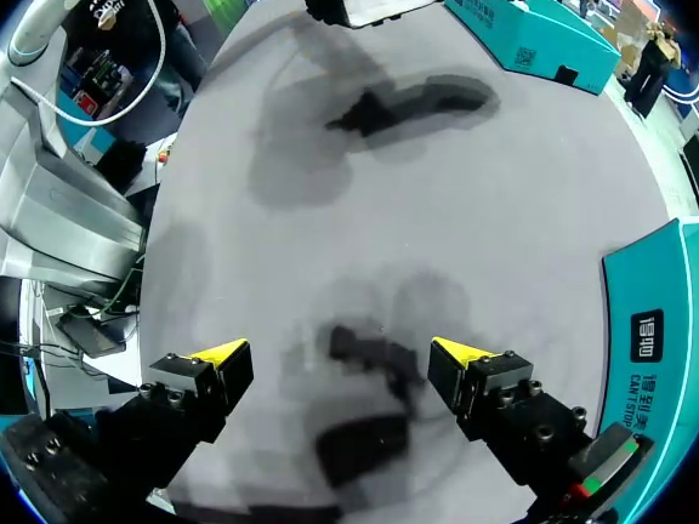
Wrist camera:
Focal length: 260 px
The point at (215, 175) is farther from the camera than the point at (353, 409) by 90 millimetres.
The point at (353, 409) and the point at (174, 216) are 335 millimetres apart.
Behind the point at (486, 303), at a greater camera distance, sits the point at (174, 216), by 74 millimetres.
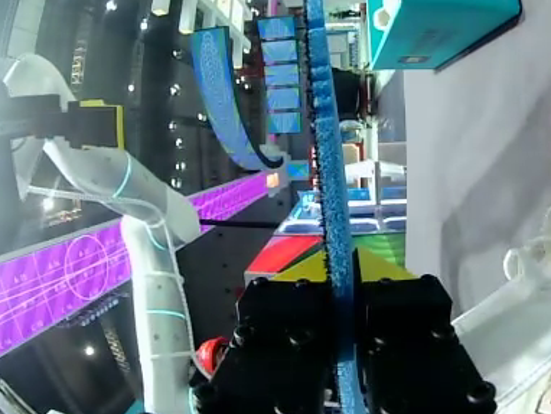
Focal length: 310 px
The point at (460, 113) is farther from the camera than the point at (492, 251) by 80 millimetres.
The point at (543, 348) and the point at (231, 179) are 8158 millimetres apart.
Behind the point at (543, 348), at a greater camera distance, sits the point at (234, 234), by 7529 millimetres.
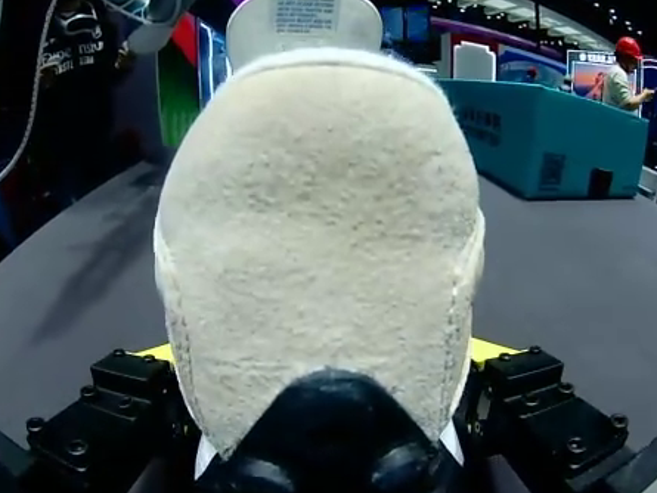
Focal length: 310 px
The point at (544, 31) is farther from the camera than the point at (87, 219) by 4701 millimetres.
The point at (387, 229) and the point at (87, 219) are 380 millimetres apart.
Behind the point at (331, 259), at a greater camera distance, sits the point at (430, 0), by 5001 millimetres.
